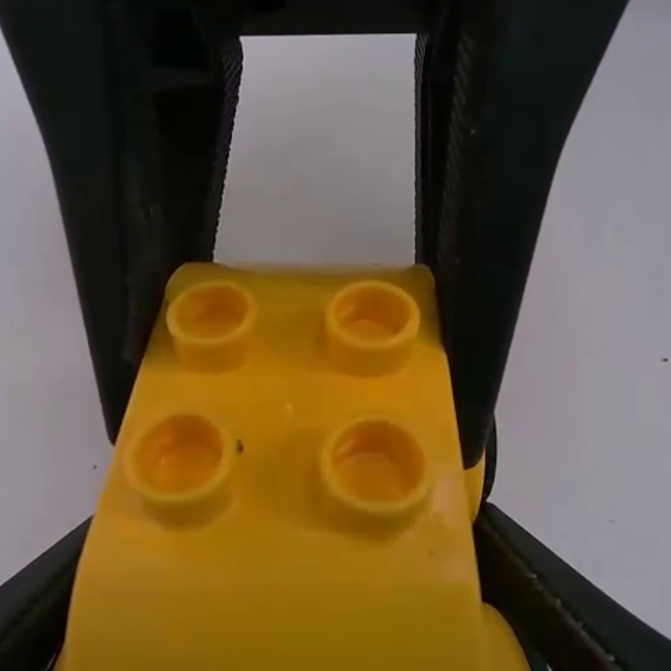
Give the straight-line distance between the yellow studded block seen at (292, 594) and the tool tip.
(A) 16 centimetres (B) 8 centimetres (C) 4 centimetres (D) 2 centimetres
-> (C) 4 centimetres
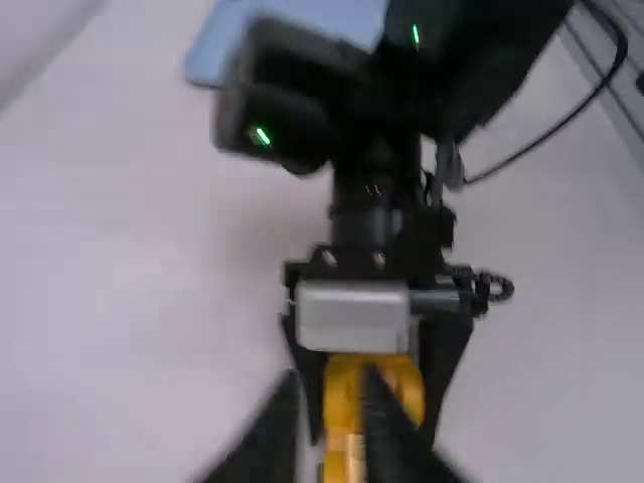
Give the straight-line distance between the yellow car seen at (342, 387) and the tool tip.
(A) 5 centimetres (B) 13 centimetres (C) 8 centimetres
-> (B) 13 centimetres
